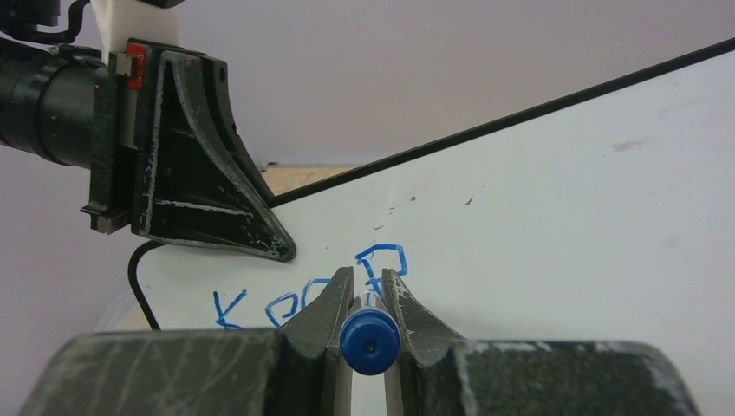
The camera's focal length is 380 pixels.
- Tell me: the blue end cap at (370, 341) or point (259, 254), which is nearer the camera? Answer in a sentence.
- In this photo, of the blue end cap at (370, 341) and point (259, 254), the one closer to the camera is the blue end cap at (370, 341).
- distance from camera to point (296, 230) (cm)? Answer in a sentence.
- The depth of point (296, 230) is 22.2 cm.
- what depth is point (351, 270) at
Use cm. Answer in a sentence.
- The camera is separated from point (351, 270) by 14.0 cm.
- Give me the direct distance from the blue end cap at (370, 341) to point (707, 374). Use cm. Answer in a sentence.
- The straight-line distance between the blue end cap at (370, 341) and point (707, 374) is 23.2 cm.
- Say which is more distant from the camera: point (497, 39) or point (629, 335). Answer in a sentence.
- Between point (497, 39) and point (629, 335), the object deeper in the scene is point (497, 39).
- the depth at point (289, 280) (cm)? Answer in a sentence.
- The range from the camera to point (289, 280) is 22.9 cm.
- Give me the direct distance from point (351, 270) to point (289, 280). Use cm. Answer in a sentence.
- The estimated distance from point (289, 280) to point (351, 270) is 10.1 cm.
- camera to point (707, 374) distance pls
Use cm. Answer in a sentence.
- The depth of point (707, 374) is 20.7 cm.
